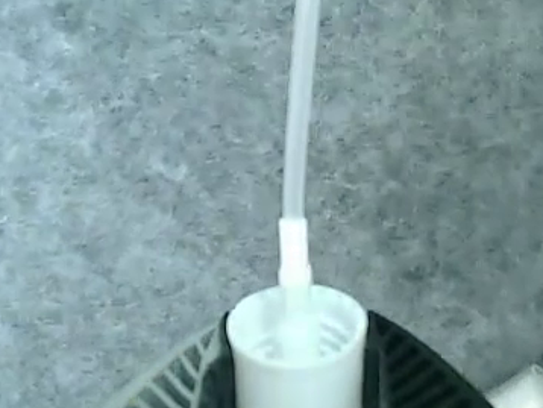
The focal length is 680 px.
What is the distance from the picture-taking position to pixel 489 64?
6.93 inches

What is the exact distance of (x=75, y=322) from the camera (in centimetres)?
20.9

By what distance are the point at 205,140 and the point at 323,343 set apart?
86 millimetres

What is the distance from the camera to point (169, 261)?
7.91 inches

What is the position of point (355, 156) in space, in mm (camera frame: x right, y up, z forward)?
(23, 13, 186)

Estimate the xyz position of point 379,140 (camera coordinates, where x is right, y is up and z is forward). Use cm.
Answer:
(2.9, 1.7, 18.4)

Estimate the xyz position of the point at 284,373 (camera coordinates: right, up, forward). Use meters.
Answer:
(0.002, -0.029, 0.114)

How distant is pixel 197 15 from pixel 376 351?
10.0 cm

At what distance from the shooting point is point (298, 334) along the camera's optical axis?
0.118m

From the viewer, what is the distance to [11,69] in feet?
0.609

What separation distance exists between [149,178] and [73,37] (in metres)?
0.040

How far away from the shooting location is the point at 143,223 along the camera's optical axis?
7.78 inches

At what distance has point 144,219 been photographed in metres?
0.197

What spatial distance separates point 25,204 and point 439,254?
0.383 ft

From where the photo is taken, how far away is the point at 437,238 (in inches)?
7.55

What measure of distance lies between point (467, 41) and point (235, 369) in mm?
105

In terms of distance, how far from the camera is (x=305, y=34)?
0.177 m

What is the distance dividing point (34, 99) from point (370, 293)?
0.105 m
